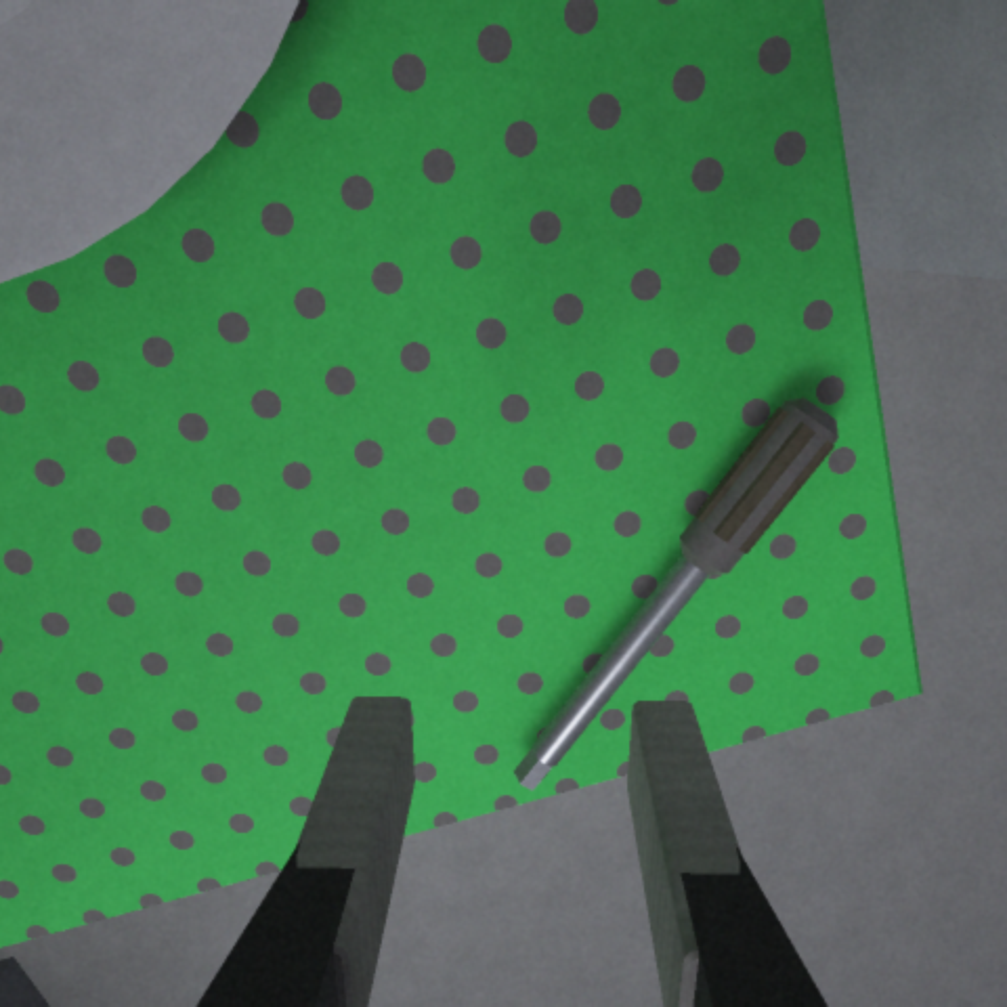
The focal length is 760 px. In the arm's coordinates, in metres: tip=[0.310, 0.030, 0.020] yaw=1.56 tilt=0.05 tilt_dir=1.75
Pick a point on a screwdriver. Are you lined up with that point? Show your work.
Screwdriver: at (703, 554)
Where the gripper would land: (509, 529)
Error right in the picture ≈ 0.048 m
Error up in the picture ≈ -0.001 m
Picture right, in the arm's axes = (cos(yaw), sin(yaw)) = (cos(1.56), sin(1.56)) = (0.011, 1.000)
Picture up, in the arm's axes = (-sin(yaw), cos(yaw)) = (-1.000, 0.011)
Move = error right × picture right + error up × picture up = 0.048 × (0.011, 1.000) + (-0.001) × (-1.000, 0.011) = (0.002, 0.048) m
Target = tip + move = (0.310, 0.030) + (0.002, 0.048) = (0.312, 0.078) m
Length of the move = √(0.002² + 0.048²) = 0.048 m
Lined up (within 0.02 m)? 0.048 ≥ 0.02, so no
